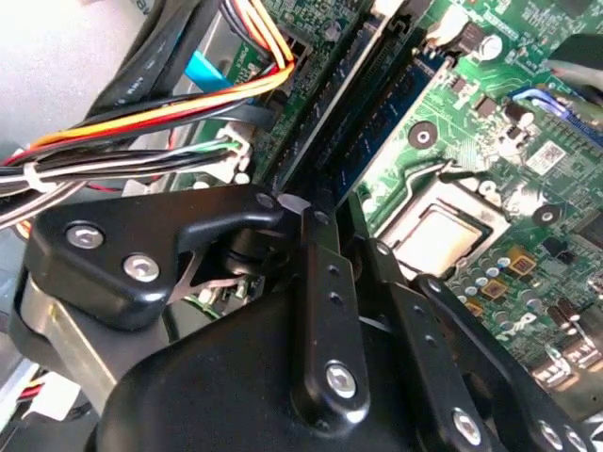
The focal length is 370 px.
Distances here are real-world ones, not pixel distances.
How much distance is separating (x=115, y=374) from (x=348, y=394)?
4.0 centimetres

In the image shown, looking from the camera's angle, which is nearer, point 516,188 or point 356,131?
point 356,131

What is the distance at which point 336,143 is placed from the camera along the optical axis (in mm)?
153

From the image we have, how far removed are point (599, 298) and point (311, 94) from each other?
19.2cm

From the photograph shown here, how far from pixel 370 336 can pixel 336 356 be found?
0.022 metres

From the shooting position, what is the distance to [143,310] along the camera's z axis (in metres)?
0.070

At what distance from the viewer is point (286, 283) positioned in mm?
100

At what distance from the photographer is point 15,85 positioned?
0.526 feet

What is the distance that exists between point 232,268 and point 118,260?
0.144 feet

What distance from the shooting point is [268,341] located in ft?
0.245

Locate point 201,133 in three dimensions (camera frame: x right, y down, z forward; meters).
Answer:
(-0.041, -0.037, 0.153)

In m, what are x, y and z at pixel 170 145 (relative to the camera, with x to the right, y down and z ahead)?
(-0.053, -0.032, 0.151)

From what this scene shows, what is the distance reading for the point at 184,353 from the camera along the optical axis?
6.4cm

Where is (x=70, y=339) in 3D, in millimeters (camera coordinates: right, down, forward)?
(-43, 22, 70)

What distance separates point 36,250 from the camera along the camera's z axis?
0.227ft

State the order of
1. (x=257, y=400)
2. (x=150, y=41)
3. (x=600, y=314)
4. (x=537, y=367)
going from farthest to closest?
1. (x=537, y=367)
2. (x=600, y=314)
3. (x=150, y=41)
4. (x=257, y=400)

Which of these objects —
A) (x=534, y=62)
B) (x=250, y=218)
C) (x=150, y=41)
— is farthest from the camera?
(x=534, y=62)

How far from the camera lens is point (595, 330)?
19.7cm

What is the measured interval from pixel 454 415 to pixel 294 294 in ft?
0.136

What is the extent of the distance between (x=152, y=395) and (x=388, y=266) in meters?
0.082

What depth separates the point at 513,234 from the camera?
0.180m

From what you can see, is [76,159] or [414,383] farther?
[76,159]
